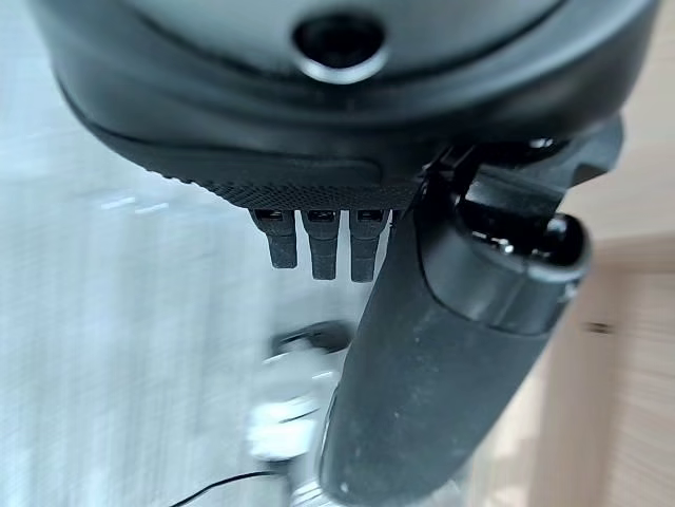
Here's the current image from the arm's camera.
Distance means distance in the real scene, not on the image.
How far is the spot at pixel (440, 453) from the spot at pixel (405, 387)? About 2.3 cm apart.
Please determine how far apart the spot at pixel (423, 394) and the spot at pixel (49, 134) are. Close to 79.9 cm.
By what amount is the spot at pixel (49, 134) deeper than the spot at pixel (405, 387)? About 49.5 cm.
Estimate depth: the spot at pixel (498, 370). The depth is 6.8 cm.
